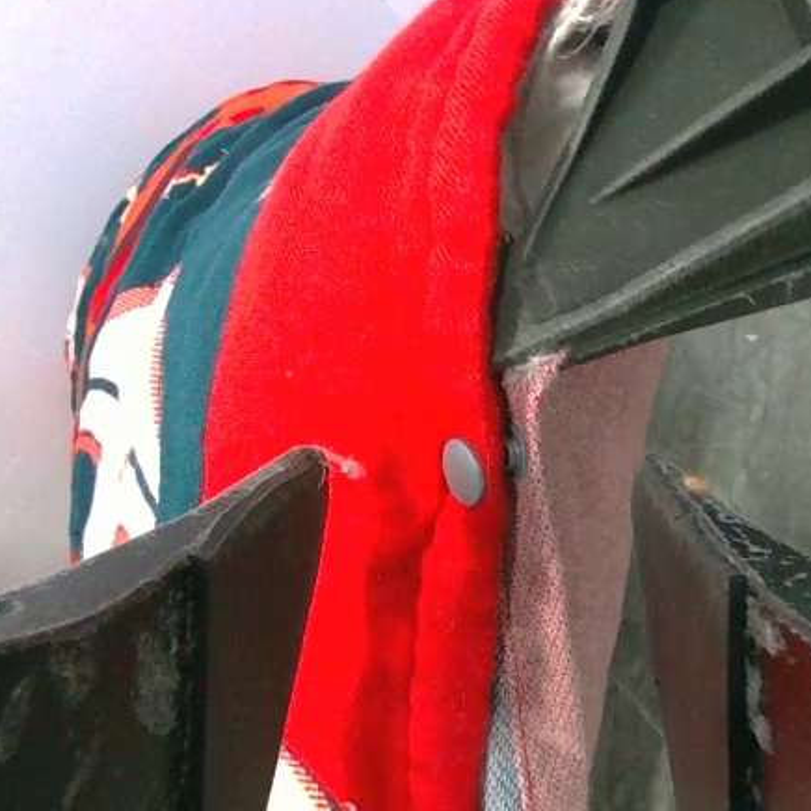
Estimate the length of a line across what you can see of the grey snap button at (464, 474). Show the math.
Real size ≈ 1.4 cm
Edge pixels: (453, 439), (474, 504)
Size in pixels = sqrt((474 - 453)^2 + (504 - 439)^2) = 68 px
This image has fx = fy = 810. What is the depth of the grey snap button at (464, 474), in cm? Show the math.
Depth = focal length * real size / size in pixels = 810 * 1.4 / 68 = 16.7 cm
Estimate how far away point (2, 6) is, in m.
0.593
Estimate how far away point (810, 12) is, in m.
0.130
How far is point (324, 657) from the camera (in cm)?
18.4
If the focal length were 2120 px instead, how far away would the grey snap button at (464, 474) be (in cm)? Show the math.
Depth = focal length * real size / size in pixels = 2120 * 1.4 / 68 = 43.6 cm
